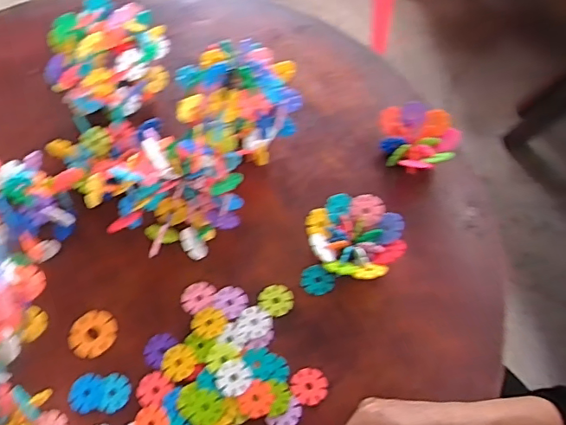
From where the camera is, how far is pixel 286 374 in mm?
463

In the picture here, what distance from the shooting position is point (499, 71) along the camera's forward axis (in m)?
1.25

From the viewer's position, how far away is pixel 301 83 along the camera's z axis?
639 millimetres

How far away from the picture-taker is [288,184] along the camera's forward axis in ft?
1.85

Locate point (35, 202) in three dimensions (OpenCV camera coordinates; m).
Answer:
(-0.249, -0.010, 0.488)

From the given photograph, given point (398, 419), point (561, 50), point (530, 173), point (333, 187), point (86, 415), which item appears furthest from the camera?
point (530, 173)

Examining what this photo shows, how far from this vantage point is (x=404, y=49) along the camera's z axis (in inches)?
50.57

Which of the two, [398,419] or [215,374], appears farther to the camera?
[215,374]

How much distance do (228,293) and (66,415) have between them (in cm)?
18.6

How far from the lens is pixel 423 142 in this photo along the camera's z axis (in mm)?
571

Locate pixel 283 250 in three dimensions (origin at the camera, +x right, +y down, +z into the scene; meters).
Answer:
(-0.001, 0.041, 0.530)

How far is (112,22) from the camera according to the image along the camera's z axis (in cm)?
53.0

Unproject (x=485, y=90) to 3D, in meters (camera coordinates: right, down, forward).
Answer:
(0.493, -0.296, 1.310)

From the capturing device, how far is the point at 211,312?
1.585 feet

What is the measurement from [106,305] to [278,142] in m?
0.26

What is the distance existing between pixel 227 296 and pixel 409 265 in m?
0.18

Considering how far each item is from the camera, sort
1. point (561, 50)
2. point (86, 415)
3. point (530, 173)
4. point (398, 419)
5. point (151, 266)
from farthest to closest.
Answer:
point (530, 173) > point (561, 50) > point (151, 266) > point (86, 415) > point (398, 419)

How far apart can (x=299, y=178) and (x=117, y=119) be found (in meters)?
0.21

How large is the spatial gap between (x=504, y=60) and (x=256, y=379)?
3.502ft

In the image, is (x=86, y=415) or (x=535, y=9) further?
(x=535, y=9)

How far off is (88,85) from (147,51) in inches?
2.89

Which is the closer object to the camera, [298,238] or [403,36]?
[298,238]

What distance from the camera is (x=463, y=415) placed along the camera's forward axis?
13.69 inches
